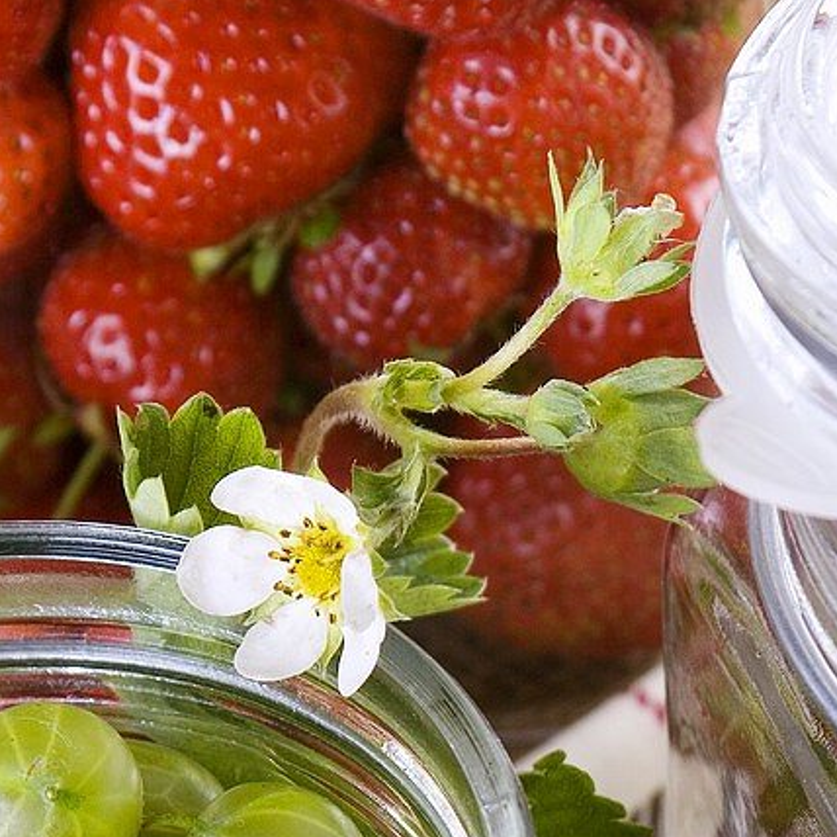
closer to viewer the red strawberry at (225, 108) vs the white strawberry flower ... the white strawberry flower
real length of the green leaf sprig at (429, 411) ... 0.048 m
depth to the green leaf sprig at (429, 411) ... 0.311 m
